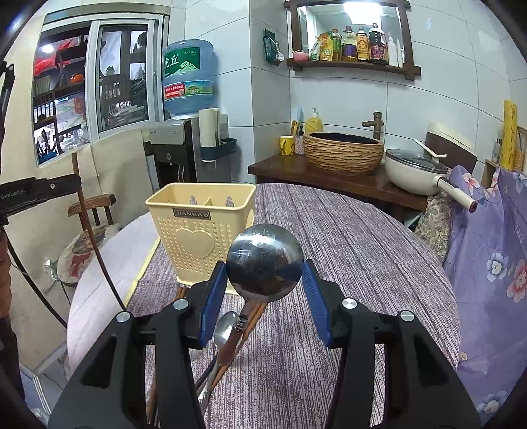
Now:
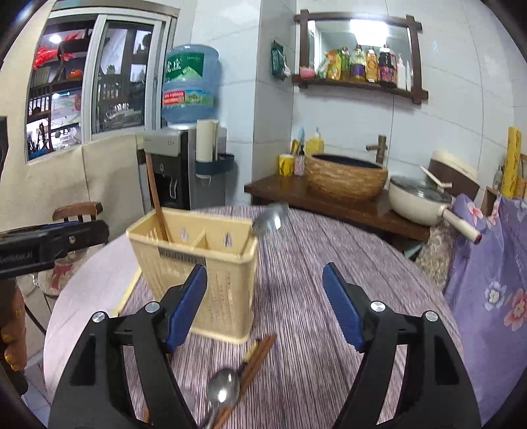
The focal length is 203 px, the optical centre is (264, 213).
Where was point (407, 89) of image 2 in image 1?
[399, 66]
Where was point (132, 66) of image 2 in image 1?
[131, 65]
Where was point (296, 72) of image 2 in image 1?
[290, 56]
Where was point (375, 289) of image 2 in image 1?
[369, 248]
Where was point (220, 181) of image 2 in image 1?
[225, 165]
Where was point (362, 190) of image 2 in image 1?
[359, 163]
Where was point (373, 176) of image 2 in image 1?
[369, 150]
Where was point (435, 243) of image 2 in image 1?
[434, 213]
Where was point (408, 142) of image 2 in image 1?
[404, 117]
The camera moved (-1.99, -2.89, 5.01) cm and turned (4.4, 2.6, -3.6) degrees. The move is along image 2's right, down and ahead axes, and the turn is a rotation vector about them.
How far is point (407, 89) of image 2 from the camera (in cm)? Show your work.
Match in image 1: (399, 66)
Lens distortion: too large to triangulate
Depth by eye ≈ 66.3 cm
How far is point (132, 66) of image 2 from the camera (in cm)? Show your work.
Match in image 1: (131, 65)
Lens distortion: too large to triangulate
Depth by eye ≈ 68.4 cm
